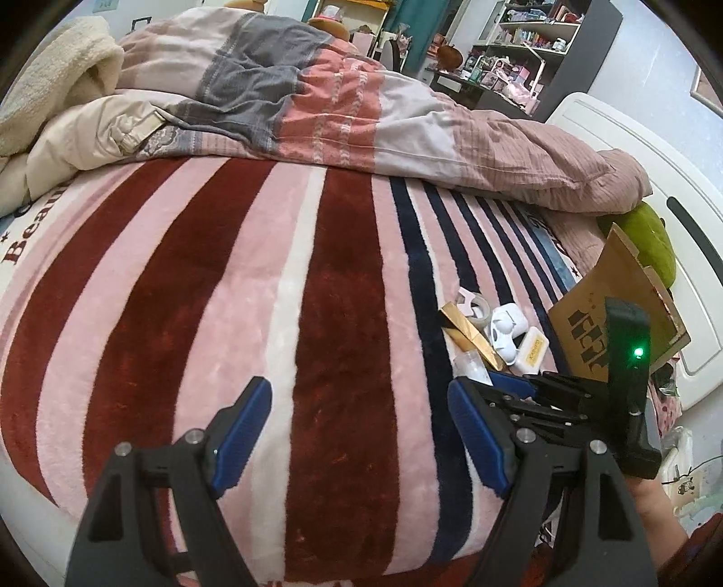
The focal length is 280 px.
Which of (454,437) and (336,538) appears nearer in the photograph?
(336,538)

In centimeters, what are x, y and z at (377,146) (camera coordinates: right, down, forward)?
(2.6, -25.5, 39.2)

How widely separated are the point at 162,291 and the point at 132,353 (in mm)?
58

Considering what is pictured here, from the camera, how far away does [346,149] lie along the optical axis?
1.263 ft

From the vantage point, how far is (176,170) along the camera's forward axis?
0.275 m

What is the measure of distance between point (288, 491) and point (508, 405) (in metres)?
0.148

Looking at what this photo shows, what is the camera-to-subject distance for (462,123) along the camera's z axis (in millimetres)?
417

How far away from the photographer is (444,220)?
406 millimetres

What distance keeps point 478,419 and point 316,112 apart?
44.4 cm

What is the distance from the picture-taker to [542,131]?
0.460m

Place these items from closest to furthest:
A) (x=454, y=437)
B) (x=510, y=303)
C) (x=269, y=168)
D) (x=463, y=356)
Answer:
(x=454, y=437)
(x=463, y=356)
(x=510, y=303)
(x=269, y=168)

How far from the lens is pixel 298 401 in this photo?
17.4 cm

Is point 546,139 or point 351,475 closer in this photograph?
point 351,475

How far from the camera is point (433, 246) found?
0.342 m

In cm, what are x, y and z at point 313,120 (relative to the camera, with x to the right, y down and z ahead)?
(-7.1, -28.2, 35.0)

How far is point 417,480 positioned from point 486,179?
51.3 centimetres

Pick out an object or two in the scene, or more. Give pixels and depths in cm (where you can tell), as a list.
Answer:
- green cushion [651, 244]
- white headboard [633, 149]
- open cardboard box [584, 312]: 27.9 cm
- rumpled quilt [316, 100]: 34.0 cm

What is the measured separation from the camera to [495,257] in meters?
0.387
